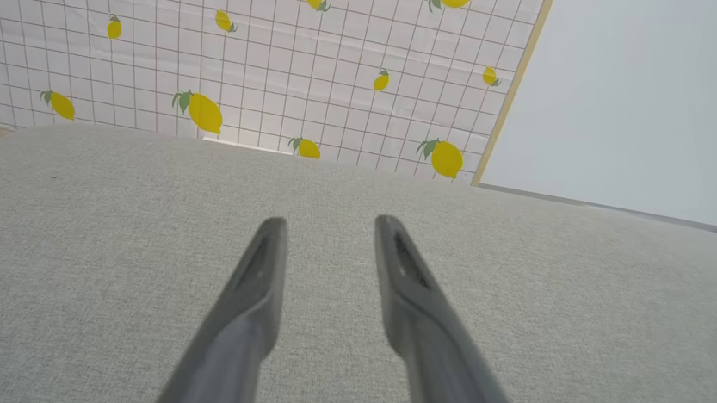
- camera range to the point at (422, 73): 94.6 centimeters
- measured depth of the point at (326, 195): 41.3 centimeters
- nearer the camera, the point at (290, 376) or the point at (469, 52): The point at (290, 376)
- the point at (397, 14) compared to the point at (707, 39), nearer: The point at (397, 14)
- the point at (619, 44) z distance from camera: 109.6 centimeters
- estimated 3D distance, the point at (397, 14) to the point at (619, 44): 60.8 centimeters
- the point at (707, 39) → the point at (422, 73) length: 76.5 centimeters
